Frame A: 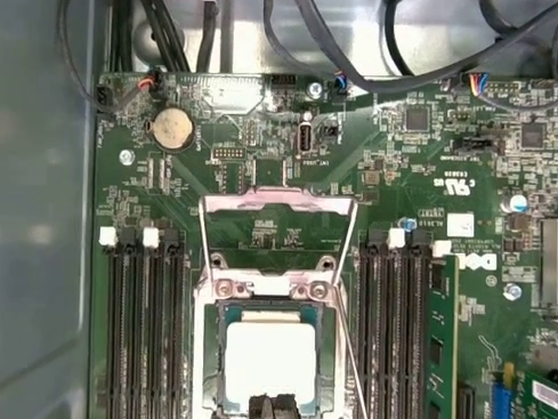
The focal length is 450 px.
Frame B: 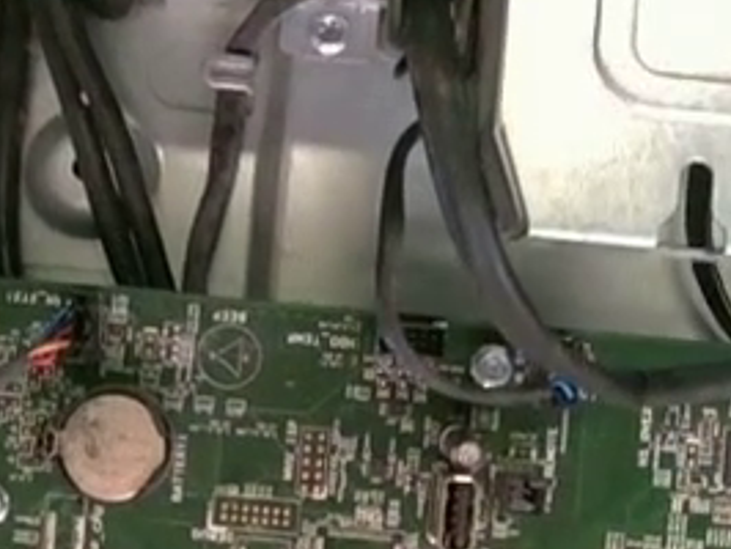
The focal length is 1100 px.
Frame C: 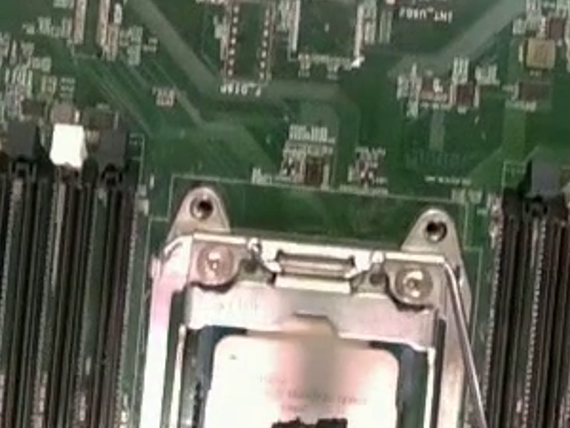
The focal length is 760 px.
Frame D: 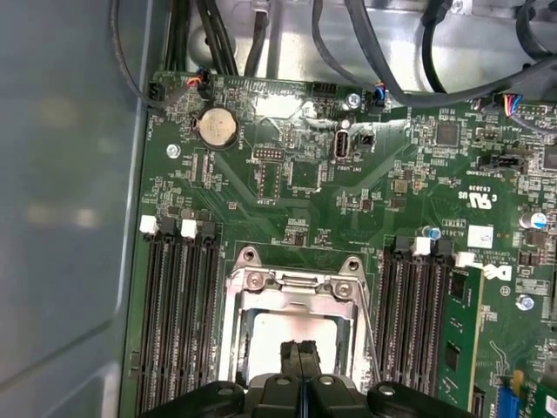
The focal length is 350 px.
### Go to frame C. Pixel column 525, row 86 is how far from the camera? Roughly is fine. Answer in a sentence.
The depth is 180 mm.

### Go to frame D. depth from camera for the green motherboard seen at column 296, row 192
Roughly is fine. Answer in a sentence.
The camera is 186 mm from the green motherboard seen at column 296, row 192.

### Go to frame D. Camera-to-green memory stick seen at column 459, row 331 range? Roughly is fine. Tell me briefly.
163 mm or so.

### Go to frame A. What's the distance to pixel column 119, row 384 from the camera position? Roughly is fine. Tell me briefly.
Maybe 216 mm.

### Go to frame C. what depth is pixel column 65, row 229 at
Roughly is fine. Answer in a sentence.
The camera is 179 mm from pixel column 65, row 229.

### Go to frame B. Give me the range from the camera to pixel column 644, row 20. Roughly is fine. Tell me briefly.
Depth: 133 mm.

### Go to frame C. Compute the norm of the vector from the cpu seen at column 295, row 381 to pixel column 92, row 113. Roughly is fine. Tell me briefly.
Looks like 79 mm.

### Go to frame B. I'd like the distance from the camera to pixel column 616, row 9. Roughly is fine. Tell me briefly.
Maybe 133 mm.

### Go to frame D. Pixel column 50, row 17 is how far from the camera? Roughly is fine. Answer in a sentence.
It's about 113 mm away.

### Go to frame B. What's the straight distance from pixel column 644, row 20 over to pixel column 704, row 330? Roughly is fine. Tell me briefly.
~111 mm

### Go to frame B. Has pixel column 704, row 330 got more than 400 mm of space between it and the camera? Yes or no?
No.

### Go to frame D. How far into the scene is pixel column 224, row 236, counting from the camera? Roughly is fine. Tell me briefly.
Roughly 186 mm from the viewpoint.

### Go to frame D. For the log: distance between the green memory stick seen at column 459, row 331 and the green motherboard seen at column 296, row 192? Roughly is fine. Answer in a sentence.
My estimate is 104 mm.

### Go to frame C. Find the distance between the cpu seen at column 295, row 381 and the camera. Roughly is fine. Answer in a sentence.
That's 177 mm.

